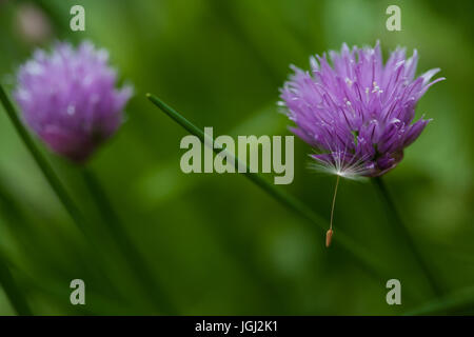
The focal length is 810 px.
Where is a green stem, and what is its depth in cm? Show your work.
Location: (281, 195)
Edges: (146, 94), (387, 275)
Apparent size = √((387 − 146)² + (275 − 94)²) = 301 px
Real size ≈ 5.6 cm
Distance from the camera = focal length × real size / apparent size = 810 × 5.6 / 301 = 15.1 cm
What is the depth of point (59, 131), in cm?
16.7
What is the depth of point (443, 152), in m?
0.18
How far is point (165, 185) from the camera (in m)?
0.19
